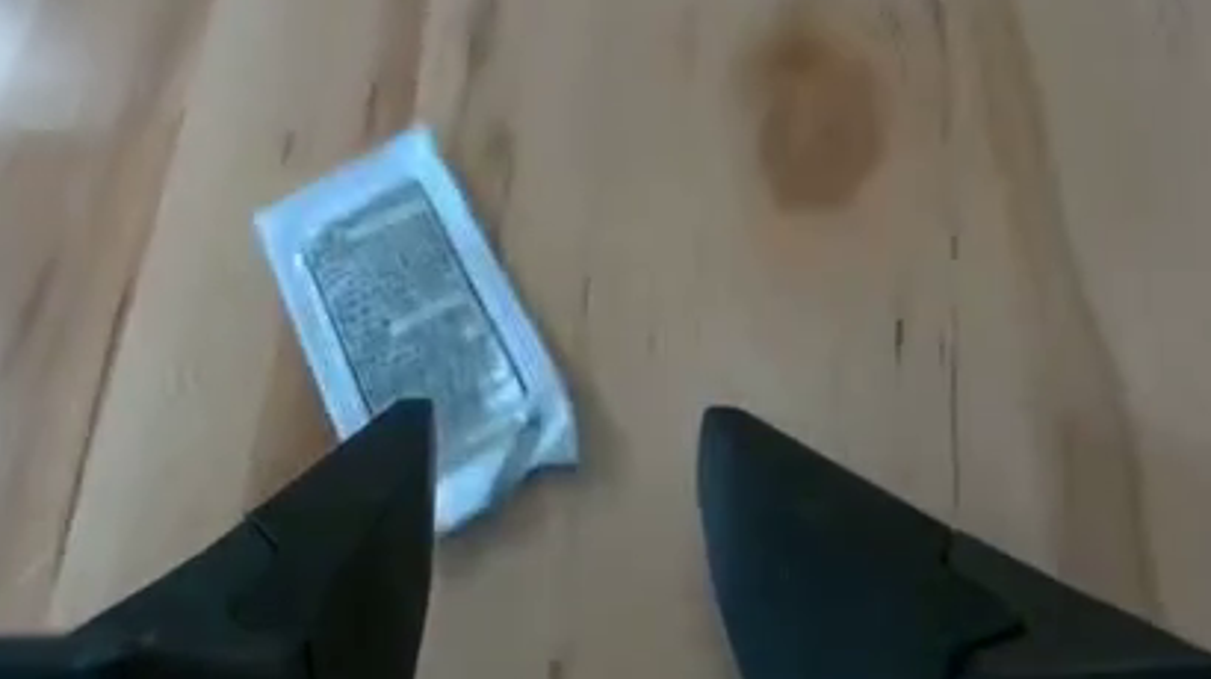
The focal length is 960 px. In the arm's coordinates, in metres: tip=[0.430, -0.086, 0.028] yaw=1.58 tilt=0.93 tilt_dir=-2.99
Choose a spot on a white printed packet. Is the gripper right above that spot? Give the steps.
White printed packet: at (414, 329)
Spot straight below the gripper: (600, 507)
Error right in the image ≈ -0.025 m
Error up in the image ≈ 0.027 m
Image right, in the arm's axes = (cos(yaw), sin(yaw)) = (cos(1.58), sin(1.58)) = (-0.009, 1.000)
Image up, in the arm's axes = (-sin(yaw), cos(yaw)) = (-1.000, -0.009)
Move = error right · image right + error up · image up = -0.025 · (-0.009, 1.000) + 0.027 · (-1.000, -0.009) = (-0.027, -0.025) m
Goal = tip + move = (0.430, -0.086) + (-0.027, -0.025) = (0.403, -0.111) m
Length of the move = √((-0.027)² + (-0.025)²) = 0.037 m
Lined up (within 0.02 m)? 0.037 ≥ 0.02, so no
